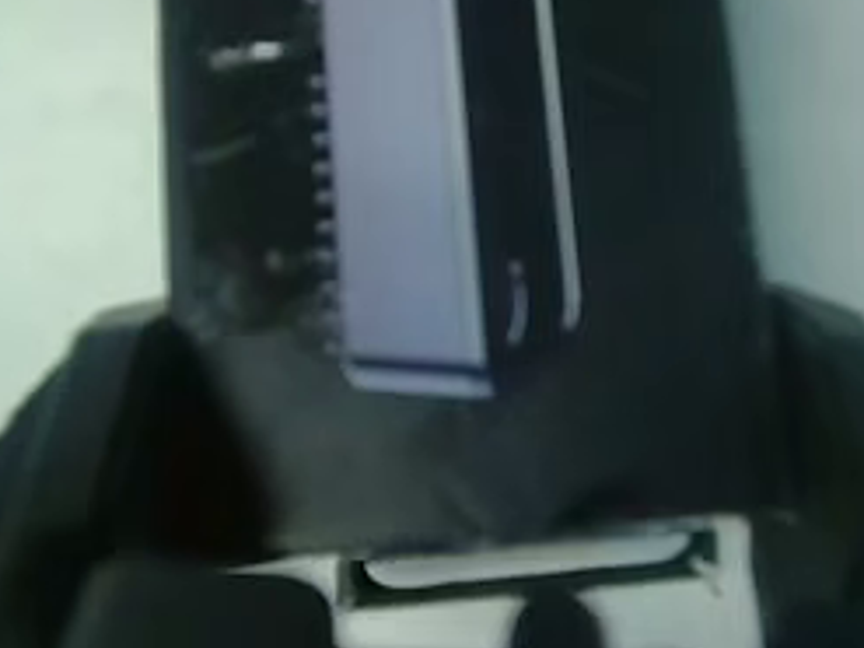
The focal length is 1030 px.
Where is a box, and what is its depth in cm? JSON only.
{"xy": [470, 278], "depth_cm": 9.7}
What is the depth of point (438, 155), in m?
0.098
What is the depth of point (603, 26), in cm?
10.3
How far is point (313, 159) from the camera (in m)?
0.103
